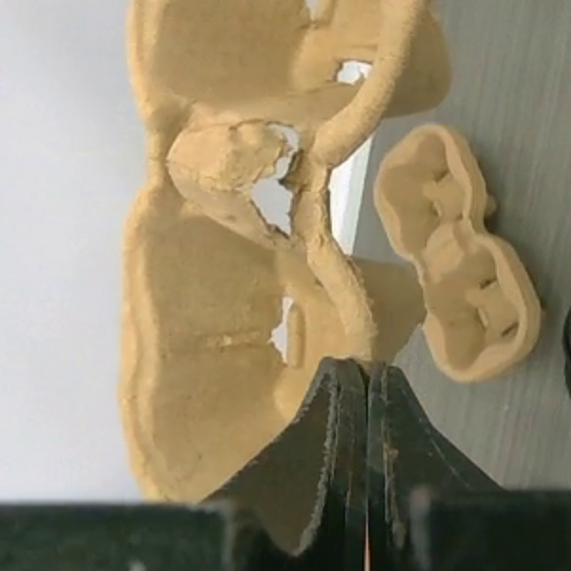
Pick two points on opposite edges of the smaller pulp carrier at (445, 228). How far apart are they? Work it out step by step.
Physical size ~ 21.4 cm
Edges: (408, 135), (502, 370)
Size in pixels = sqrt((502 - 408)**2 + (370 - 135)**2) = 253 px
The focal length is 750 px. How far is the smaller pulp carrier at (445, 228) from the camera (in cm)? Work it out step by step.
Distance = focal length * physical size / size in pixels = 750 * 21.4 / 253 = 63.4 cm
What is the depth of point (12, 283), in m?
0.60
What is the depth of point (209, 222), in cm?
20.4
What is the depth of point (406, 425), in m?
0.10
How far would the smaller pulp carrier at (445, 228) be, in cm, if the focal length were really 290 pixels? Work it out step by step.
Distance = focal length * physical size / size in pixels = 290 * 21.4 / 253 = 24.5 cm
